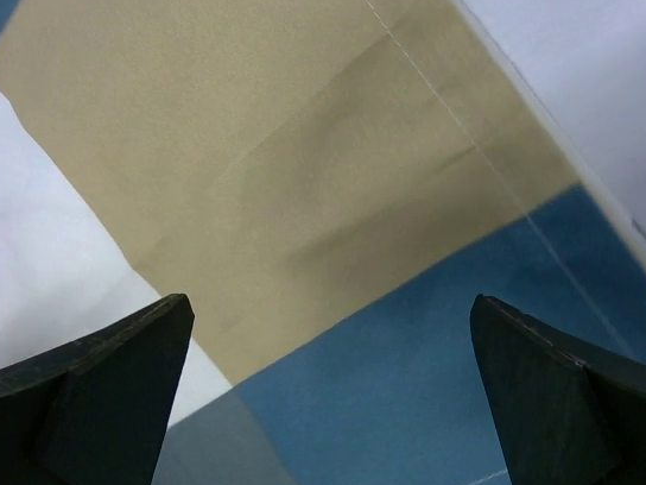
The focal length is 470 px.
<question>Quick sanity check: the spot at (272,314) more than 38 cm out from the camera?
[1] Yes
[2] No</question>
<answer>2</answer>
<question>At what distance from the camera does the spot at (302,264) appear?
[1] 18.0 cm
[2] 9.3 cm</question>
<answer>1</answer>
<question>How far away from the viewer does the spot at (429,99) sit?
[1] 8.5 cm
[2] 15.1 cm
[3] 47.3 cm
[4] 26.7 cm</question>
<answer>2</answer>
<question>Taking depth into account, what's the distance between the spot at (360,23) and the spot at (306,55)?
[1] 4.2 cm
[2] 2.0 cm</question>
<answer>2</answer>
